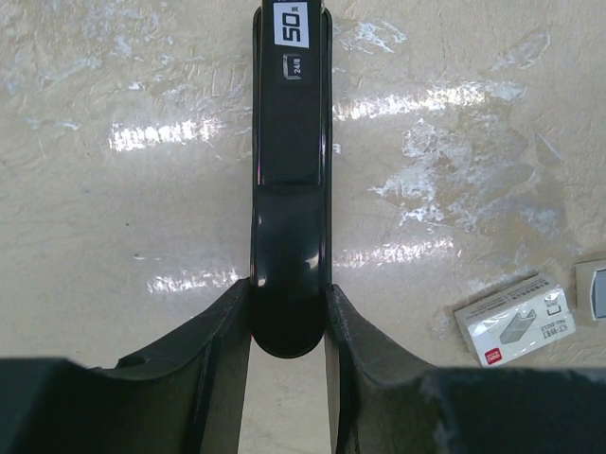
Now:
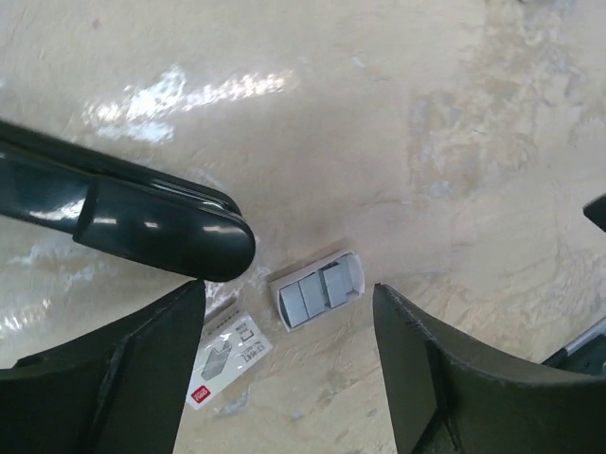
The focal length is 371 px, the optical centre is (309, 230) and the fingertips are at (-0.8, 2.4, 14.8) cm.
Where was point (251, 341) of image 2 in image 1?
[555, 318]
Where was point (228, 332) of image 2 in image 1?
[536, 301]
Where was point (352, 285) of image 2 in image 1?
out of view
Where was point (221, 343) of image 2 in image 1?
[526, 310]
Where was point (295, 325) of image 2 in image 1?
[599, 316]
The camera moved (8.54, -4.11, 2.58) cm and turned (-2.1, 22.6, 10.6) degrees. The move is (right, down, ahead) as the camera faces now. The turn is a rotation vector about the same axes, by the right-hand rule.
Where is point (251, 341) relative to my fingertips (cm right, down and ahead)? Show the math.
In image 1: (555, 318)
Lens distortion: small
With the camera's turn undone = (555, 318) rotated by (2.1, -22.6, -10.6) degrees = (389, 264)
Parallax in x = 389 - 251 = 138 px
Pixels from centre = 389 - 309 = 80 px
Depth = (focal length · move right - pixels from centre · move ahead) / parallax = (371 · 8.54 - 80 · 2.58) / 138 = (3168.34 - 206.4) / 138 = 2961.94 / 138 = 21.5 cm
Right of the camera = (x - centre x) · depth / focal length = (251 - 309) · 21.5 / 371 = -3.4 cm
Down from the camera = (y - centre y) · depth / focal length = (341 - 230) · 21.5 / 371 = 6.4 cm
From the fingertips = (right, down, depth) - fingertips = (-3.4, 6.4, 21.5) - (-0.8, 2.4, 14.8) = (-2.6, 4.0, 6.7) cm
Between the fingers? no
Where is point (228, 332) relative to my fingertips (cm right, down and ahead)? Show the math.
In image 1: (536, 301)
Lens distortion: small
With the camera's turn undone = (536, 301) rotated by (2.1, -22.6, -10.6) degrees = (373, 254)
Parallax in x = 373 - 228 = 145 px
Pixels from centre = 373 - 309 = 64 px
Depth = (focal length · move right - pixels from centre · move ahead) / parallax = (371 · 8.54 - 64 · 2.58) / 145 = (3168.34 - 165.12) / 145 = 3003.22 / 145 = 20.7 cm
Right of the camera = (x - centre x) · depth / focal length = (228 - 309) · 20.7 / 371 = -4.5 cm
Down from the camera = (y - centre y) · depth / focal length = (332 - 230) · 20.7 / 371 = 5.7 cm
From the fingertips = (right, down, depth) - fingertips = (-4.5, 5.7, 20.7) - (-0.8, 2.4, 14.8) = (-3.7, 3.3, 5.9) cm
Between the fingers? no
